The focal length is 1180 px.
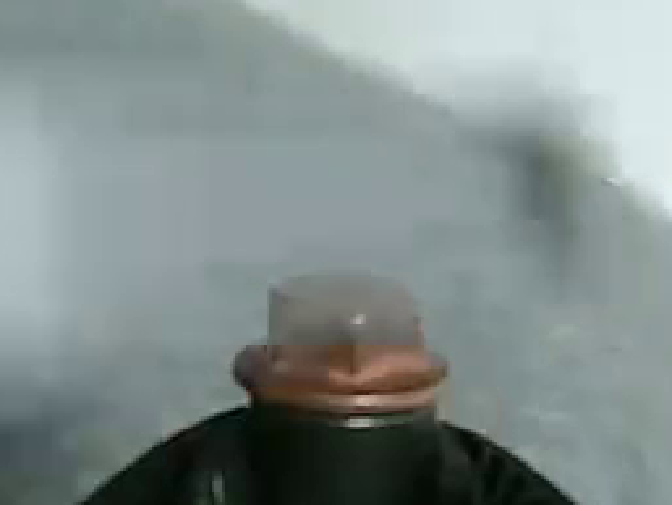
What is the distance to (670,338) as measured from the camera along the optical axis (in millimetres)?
427

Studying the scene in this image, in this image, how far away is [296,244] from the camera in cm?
43.2

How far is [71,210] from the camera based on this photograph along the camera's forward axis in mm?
420

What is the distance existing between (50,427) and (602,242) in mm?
251

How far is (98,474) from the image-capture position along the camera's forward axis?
31.2cm

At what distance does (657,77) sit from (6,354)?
275 millimetres

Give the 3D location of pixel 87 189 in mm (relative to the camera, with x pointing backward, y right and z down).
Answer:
(-435, -90, -23)

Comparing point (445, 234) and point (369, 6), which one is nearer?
point (445, 234)

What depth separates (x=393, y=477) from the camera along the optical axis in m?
0.115

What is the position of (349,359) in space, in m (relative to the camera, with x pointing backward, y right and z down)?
(-0.112, 0.001, 0.010)

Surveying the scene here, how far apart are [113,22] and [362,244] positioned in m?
0.208

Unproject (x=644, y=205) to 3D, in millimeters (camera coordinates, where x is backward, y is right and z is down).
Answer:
(-493, 131, -20)

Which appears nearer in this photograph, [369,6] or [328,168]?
[328,168]

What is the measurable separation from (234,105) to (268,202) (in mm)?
85

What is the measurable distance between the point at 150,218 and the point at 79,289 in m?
0.053

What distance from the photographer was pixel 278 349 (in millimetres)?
116

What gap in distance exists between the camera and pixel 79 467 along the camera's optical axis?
0.313 m

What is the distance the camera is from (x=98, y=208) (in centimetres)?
42.5

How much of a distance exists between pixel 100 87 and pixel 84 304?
0.164 meters

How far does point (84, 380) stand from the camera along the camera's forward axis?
0.343 meters
